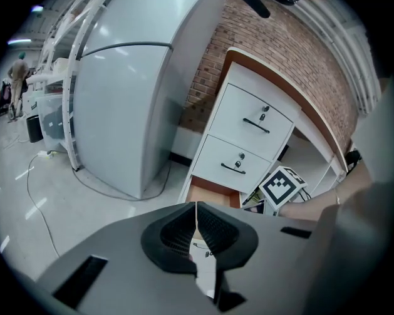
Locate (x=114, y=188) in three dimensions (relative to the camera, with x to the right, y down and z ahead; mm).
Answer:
(-477, 183, 433)

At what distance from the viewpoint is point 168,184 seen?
67.2 cm

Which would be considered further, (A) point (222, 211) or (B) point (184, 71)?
(B) point (184, 71)

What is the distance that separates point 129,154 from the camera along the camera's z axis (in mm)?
317

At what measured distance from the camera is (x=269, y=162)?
349mm

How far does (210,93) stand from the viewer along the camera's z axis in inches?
28.00

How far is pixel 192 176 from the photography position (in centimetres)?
49.5

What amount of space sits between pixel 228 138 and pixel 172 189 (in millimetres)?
528

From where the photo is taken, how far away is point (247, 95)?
10.18 inches

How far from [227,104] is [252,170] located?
0.28 m

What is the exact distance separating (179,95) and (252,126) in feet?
1.46

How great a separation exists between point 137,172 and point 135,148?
109mm

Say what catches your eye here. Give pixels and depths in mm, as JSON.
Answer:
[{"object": "drawer", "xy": [211, 192], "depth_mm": 547}, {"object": "grey cabinet", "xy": [120, 111], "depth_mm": 247}]

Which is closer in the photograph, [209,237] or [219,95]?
[209,237]

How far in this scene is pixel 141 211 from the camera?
16.97 inches

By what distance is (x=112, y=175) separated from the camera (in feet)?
1.23

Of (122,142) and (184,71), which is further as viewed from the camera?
(184,71)

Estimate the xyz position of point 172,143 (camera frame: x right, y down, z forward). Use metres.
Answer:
(-0.224, -0.133, 0.847)
